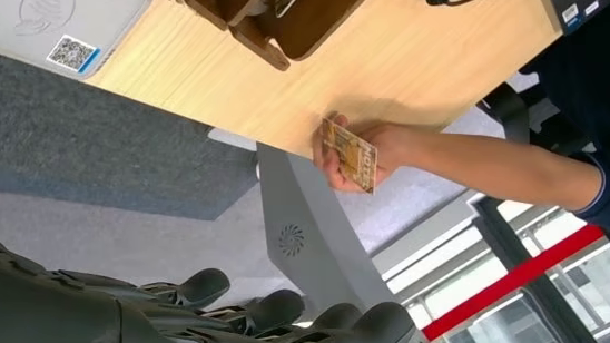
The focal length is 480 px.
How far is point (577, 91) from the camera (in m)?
0.759
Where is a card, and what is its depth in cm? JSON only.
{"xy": [357, 152], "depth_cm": 48.9}
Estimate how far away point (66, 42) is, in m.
0.284
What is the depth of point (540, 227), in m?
3.156
